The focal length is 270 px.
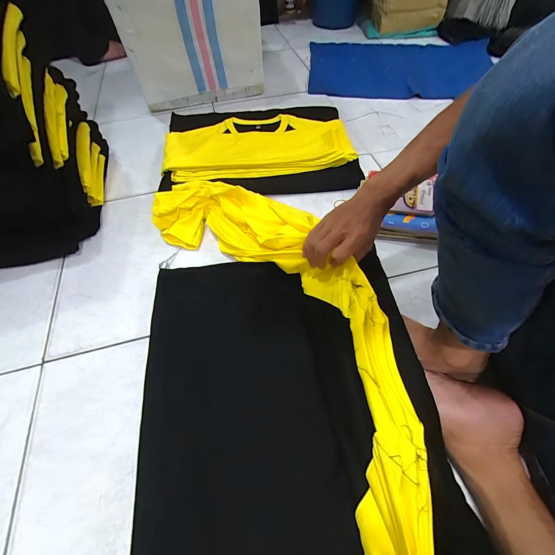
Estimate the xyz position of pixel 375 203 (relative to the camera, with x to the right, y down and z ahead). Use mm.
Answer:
(146, -110, 407)

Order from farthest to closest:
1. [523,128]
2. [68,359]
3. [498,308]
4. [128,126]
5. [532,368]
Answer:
[128,126]
[68,359]
[532,368]
[498,308]
[523,128]

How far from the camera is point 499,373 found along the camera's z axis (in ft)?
1.192

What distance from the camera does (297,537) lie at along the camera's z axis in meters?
0.341

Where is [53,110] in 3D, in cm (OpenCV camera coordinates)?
(-47.2, -35.2, 57.7)

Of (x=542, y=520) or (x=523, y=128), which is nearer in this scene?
(x=523, y=128)

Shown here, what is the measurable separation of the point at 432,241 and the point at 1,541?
0.842m

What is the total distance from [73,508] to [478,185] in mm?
594

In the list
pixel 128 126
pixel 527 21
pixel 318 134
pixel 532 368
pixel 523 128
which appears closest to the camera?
pixel 523 128

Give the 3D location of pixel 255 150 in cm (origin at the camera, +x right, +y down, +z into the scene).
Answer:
(-6.0, -34.8, 75.3)

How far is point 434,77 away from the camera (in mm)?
1070

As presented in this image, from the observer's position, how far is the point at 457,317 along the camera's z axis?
296 millimetres

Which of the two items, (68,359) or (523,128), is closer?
(523,128)

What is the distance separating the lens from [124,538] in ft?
1.181

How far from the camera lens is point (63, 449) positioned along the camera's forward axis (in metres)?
0.407

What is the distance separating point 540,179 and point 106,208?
80.2 centimetres

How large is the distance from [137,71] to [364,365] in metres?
1.092

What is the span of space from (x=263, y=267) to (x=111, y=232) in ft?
1.267

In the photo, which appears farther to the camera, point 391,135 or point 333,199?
point 391,135

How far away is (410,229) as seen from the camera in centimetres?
58.5

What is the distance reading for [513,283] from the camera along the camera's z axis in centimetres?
22.6

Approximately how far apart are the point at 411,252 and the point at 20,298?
0.809 metres

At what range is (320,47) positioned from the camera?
1.202 metres
